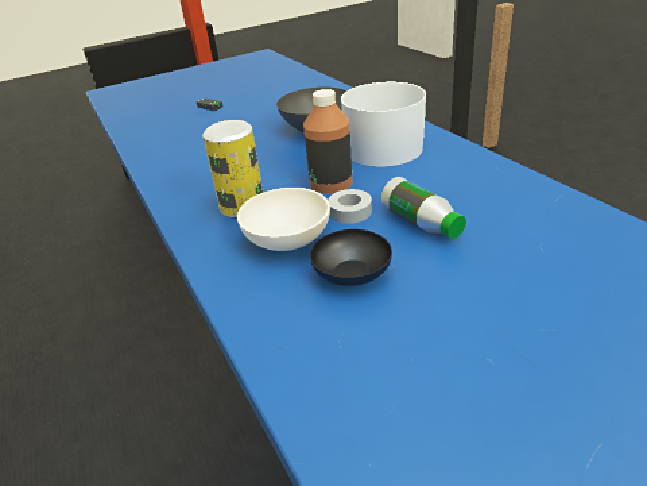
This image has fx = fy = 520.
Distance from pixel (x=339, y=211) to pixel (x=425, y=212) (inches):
4.6
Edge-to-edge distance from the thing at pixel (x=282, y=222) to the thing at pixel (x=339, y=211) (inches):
0.8
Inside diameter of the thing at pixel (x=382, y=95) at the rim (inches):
5.0
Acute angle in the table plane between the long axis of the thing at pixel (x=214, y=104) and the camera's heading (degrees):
49
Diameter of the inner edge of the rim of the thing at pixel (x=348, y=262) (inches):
3.6
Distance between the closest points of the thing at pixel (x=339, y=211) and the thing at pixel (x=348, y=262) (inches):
2.3
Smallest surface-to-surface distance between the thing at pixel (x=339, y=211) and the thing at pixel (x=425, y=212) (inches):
0.5
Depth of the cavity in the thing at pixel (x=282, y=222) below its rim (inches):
1.6
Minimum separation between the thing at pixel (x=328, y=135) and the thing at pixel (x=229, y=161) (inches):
3.0
